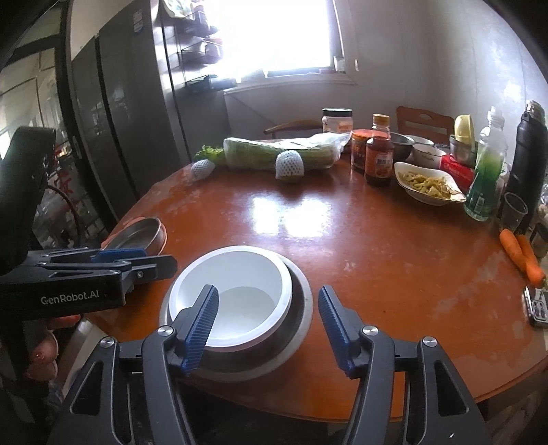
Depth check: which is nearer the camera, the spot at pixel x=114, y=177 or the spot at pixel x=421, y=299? the spot at pixel x=421, y=299
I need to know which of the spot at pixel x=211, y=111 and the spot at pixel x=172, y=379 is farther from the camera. the spot at pixel x=211, y=111
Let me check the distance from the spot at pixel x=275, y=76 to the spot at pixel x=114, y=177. 131.8 centimetres
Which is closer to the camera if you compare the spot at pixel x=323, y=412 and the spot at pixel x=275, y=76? the spot at pixel x=323, y=412
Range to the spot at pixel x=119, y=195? 125.1 centimetres
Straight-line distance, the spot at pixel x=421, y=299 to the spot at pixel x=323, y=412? 16.6 centimetres
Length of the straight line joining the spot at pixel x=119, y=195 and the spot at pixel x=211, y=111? 89.8 centimetres
